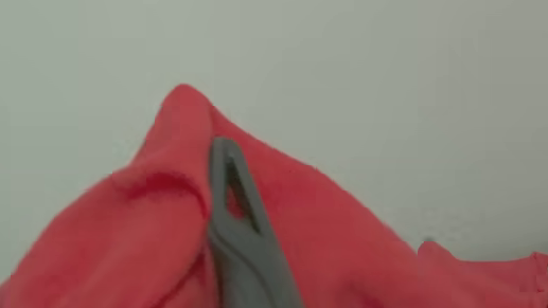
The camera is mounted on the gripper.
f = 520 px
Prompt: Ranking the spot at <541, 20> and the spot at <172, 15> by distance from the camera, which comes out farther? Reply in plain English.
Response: Between the spot at <541, 20> and the spot at <172, 15>, the more distant from the lens is the spot at <541, 20>.

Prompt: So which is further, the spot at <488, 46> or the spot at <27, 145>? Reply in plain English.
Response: Of the spot at <488, 46> and the spot at <27, 145>, the one with the larger depth is the spot at <488, 46>.

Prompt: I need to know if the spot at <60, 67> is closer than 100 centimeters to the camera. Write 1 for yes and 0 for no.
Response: 1

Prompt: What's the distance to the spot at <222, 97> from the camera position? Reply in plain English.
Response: The spot at <222, 97> has a depth from the camera of 60.0 centimeters.

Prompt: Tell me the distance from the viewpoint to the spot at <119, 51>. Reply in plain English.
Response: The camera is separated from the spot at <119, 51> by 56.5 centimeters.

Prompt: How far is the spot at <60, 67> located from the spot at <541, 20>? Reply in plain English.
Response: A string stretched from the spot at <60, 67> to the spot at <541, 20> would measure 59.9 centimeters.

